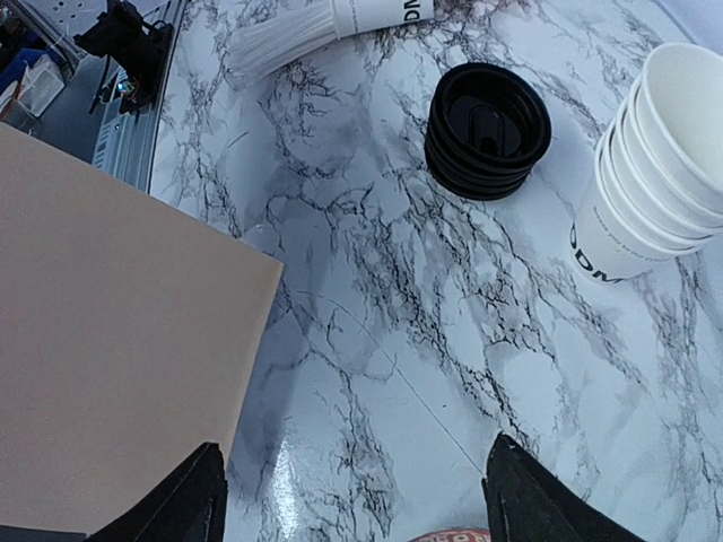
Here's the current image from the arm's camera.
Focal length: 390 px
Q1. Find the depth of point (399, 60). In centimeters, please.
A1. Roughly 37.9 cm from the viewpoint.

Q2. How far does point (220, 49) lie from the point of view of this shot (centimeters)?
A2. 46.8 cm.

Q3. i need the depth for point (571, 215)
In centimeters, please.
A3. Roughly 28.5 cm from the viewpoint.

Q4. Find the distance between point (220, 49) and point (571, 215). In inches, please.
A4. It comes to 19.1 in.

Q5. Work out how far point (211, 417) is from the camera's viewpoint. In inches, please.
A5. The depth is 9.1 in.

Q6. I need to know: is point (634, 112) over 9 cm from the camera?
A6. yes

